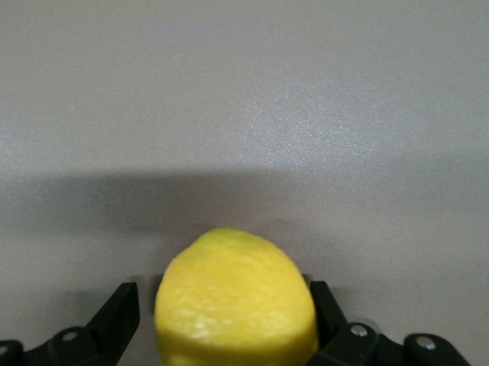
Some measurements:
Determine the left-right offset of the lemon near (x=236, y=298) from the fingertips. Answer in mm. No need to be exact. 7 millimetres right
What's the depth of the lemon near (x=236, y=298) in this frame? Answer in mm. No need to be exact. 108 millimetres
